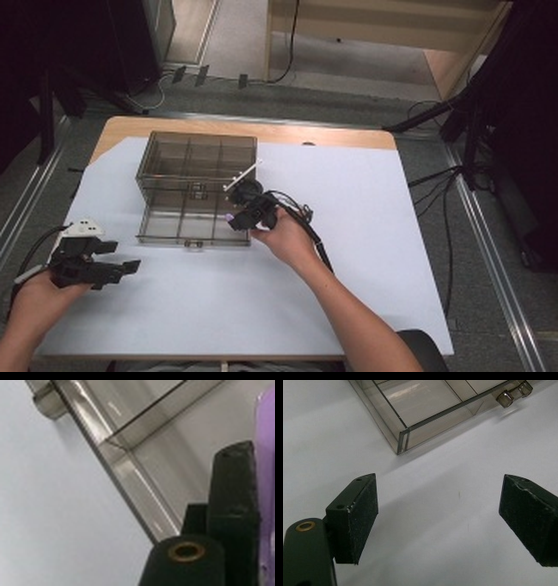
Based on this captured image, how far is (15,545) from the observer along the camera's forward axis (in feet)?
0.55

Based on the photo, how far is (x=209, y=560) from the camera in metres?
0.07

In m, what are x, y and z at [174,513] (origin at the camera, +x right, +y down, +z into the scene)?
(0.012, 0.010, 0.149)

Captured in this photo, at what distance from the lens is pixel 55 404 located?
150mm

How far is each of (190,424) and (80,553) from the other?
0.06 m

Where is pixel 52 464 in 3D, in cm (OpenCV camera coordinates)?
(-2.7, -0.7, 16.8)

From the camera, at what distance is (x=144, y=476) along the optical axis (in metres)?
0.15

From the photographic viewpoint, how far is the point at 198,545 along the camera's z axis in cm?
7.2

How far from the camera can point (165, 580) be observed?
0.07 metres

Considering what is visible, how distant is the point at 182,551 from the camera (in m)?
0.07

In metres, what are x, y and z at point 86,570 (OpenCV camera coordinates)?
(-0.015, 0.028, 0.158)

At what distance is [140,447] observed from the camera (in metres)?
0.15

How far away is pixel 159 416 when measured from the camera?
5.89 inches
